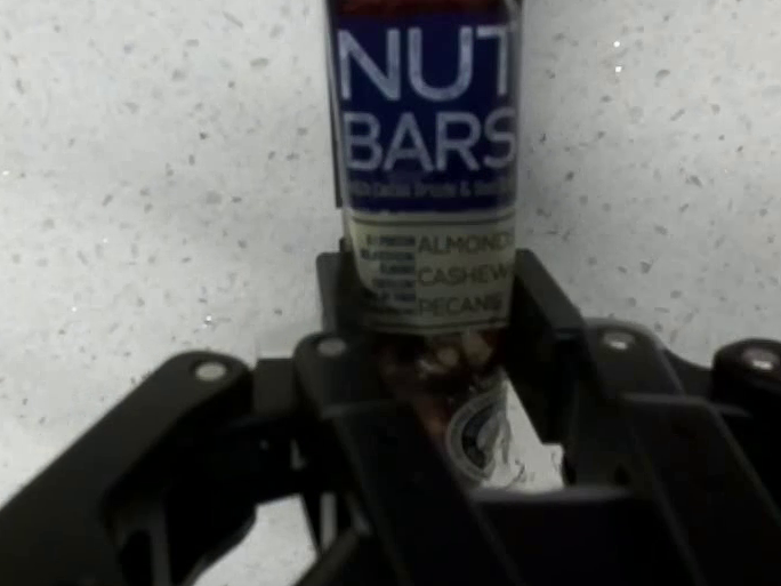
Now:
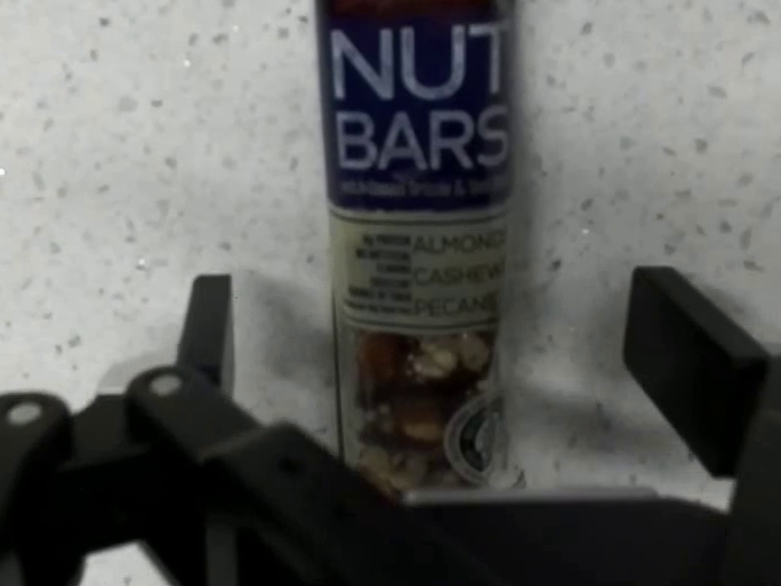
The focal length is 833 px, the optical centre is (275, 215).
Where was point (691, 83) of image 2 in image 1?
[642, 223]
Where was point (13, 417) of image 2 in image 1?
on the gripper
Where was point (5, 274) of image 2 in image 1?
[96, 319]
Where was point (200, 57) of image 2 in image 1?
[275, 169]
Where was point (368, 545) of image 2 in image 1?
on the gripper
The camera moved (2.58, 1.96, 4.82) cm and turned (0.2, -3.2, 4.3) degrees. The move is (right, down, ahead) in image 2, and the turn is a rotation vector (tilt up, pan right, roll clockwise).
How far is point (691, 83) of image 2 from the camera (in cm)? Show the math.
Match in image 1: (642, 223)
Lens distortion: small
Corrected for the turn = (642, 223) rotated by (-0.2, 3.2, -4.3) degrees = (699, 196)
Shift in y = 196 − 83 = 113 px
Pixels from centre = 196 − 215 = -19 px
Depth = (focal length × move down − pixels from centre × move ahead) ÷ shift = (833 × 1.96 − (-19) × 4.82) ÷ 113 = (1632.68 − (-91.58)) ÷ 113 = 1724.26 ÷ 113 = 15.3 cm
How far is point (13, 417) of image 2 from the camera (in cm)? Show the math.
Match in image 1: it moves with the camera, so can't triangulate
Estimated depth ≈ 10.9 cm
